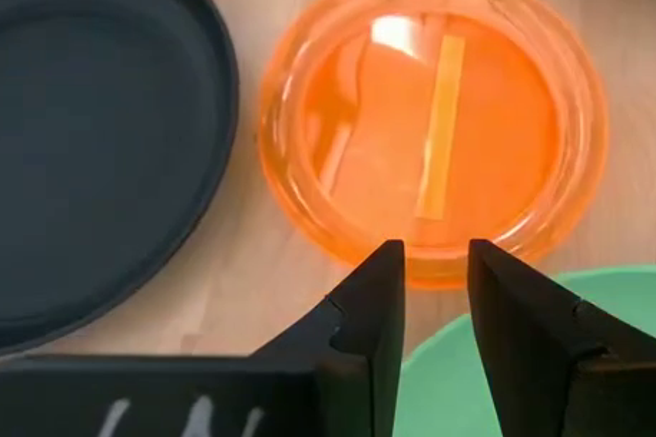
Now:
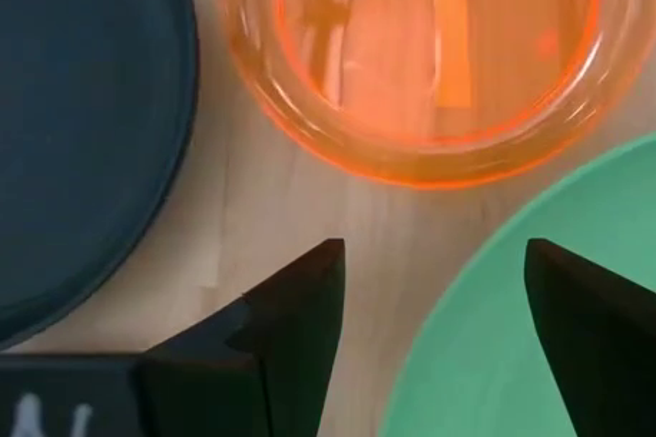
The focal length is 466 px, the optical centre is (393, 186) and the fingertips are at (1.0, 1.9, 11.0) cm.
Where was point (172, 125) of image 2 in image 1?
[200, 183]
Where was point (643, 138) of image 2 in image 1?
[577, 273]
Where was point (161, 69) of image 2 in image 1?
[199, 143]
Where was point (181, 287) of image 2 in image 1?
[169, 329]
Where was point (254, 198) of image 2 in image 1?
[247, 264]
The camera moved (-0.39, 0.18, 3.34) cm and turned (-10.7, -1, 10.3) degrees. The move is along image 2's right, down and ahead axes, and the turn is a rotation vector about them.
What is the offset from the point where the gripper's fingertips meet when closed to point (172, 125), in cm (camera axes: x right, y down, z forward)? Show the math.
Same point in image 1: (200, 183)
Lens distortion: small
With the camera's turn undone = (200, 183) rotated by (10.7, 1, -10.3) degrees = (202, 130)
Shift in x = 202 - 172 = 30 px
Pixels from centre = 202 - 393 = -191 px
Depth = (focal length × move right - pixels from centre × move ahead) / shift = (466 × (-0.39) - (-191) × 3.34) / 30 = (-181.74 - (-637.94)) / 30 = 456.2 / 30 = 15.2 cm
Right of the camera = (x - centre x) × depth / focal length = (172 - 393) × 15.2 / 466 = -7.2 cm
Down from the camera = (y - centre y) × depth / focal length = (125 - 186) × 15.2 / 466 = -2.0 cm
Offset = (right, down, depth) - fingertips = (-7.2, -2.0, 15.2) - (1.0, 1.9, 11.0) = (-8.2, -3.9, 4.2) cm
Between the fingers? no
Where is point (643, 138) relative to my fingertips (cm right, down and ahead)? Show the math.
Same point in image 1: (577, 273)
Lens distortion: small
With the camera's turn undone = (577, 273) rotated by (10.7, 1, -10.3) degrees = (589, 151)
Shift in x = 589 - 643 = -54 px
Pixels from centre = 589 - 393 = 196 px
Depth = (focal length × move right - pixels from centre × move ahead) / shift = (466 × (-0.39) - 196 × 3.34) / (-54) = (-181.74 - 654.64) / (-54) = -836.38 / (-54) = 15.5 cm
Right of the camera = (x - centre x) × depth / focal length = (643 - 393) × 15.5 / 466 = 8.3 cm
Down from the camera = (y - centre y) × depth / focal length = (138 - 186) × 15.5 / 466 = -1.6 cm
Offset = (right, down, depth) - fingertips = (8.3, -1.6, 15.5) - (1.0, 1.9, 11.0) = (7.3, -3.5, 4.5) cm
Between the fingers? no
